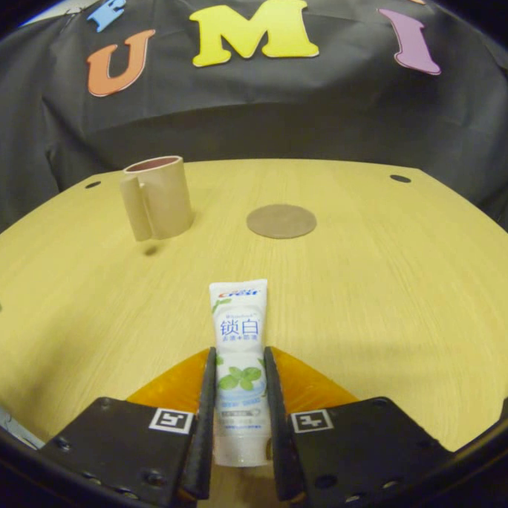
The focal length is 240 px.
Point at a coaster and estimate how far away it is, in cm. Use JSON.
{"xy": [281, 220], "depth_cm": 31.7}
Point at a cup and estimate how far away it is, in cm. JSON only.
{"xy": [155, 196], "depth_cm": 25.9}
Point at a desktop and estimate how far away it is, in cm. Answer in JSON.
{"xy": [399, 284], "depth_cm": 19.5}
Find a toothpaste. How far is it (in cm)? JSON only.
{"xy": [238, 345], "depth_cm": 12.7}
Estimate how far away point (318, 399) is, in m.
0.079
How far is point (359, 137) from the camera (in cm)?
52.5
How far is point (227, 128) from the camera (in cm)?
59.1
